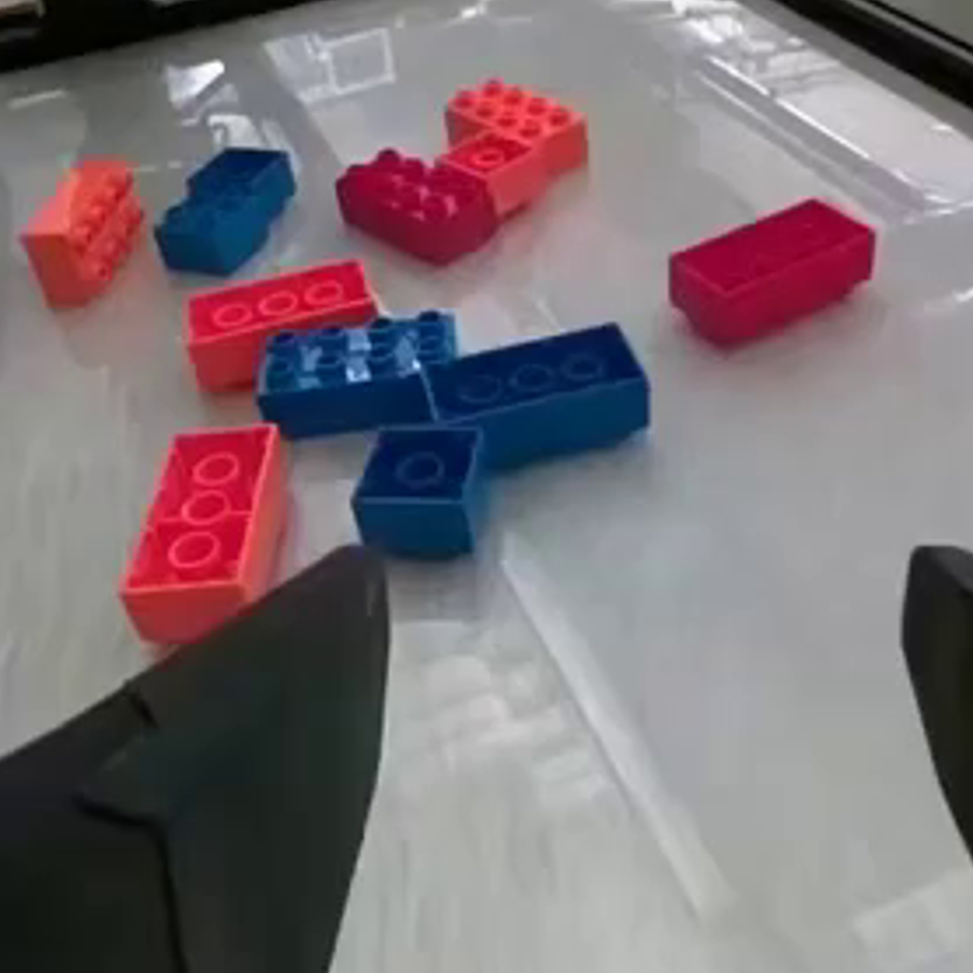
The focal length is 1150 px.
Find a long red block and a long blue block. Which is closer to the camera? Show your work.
Long red block: pixel (785, 264), depth ≈ 38.2 cm
Long blue block: pixel (551, 393), depth ≈ 34.0 cm
Comparison: 34.0 < 38.2
Closer to the camera: long blue block
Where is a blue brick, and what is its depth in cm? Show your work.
Location: (341, 372)
Opposite edges: (261, 389), (427, 366)
Size in pixels = √((427 - 261)² + (389 - 366)²) = 168 px
Real size ≈ 5.4 cm
Depth = focal length · real size / size in pixels = 1150 · 5.4 / 168 = 37.0 cm
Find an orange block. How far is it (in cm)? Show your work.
Location: (78, 236)
Opposite edges: (51, 205), (121, 262)
Size in pixels = √((121 - 51)² + (262 - 205)²) = 90 px
Real size ≈ 3.4 cm
Depth = focal length · real size / size in pixels = 1150 · 3.4 / 90 = 43.4 cm
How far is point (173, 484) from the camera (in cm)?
32.5
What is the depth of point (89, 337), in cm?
42.9
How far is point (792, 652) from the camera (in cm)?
28.3
